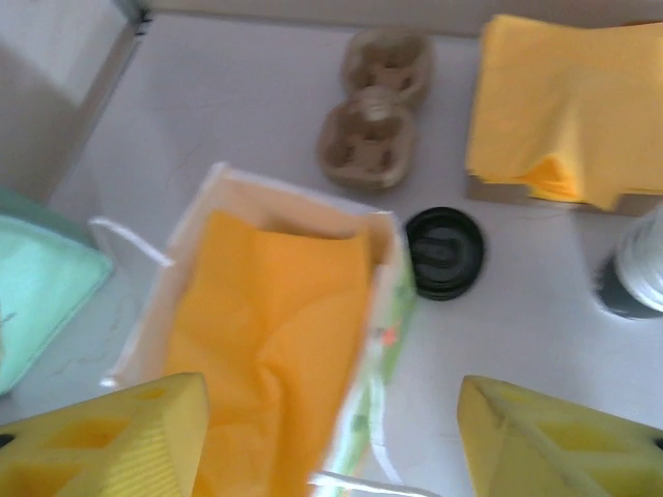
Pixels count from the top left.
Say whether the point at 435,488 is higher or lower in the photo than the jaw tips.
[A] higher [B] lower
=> [B]
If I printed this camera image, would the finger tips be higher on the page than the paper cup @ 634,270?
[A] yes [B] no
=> [B]
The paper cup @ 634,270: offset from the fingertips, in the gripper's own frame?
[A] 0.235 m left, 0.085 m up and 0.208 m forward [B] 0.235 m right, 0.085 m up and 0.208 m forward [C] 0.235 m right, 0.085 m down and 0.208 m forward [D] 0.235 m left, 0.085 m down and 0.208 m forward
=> [C]
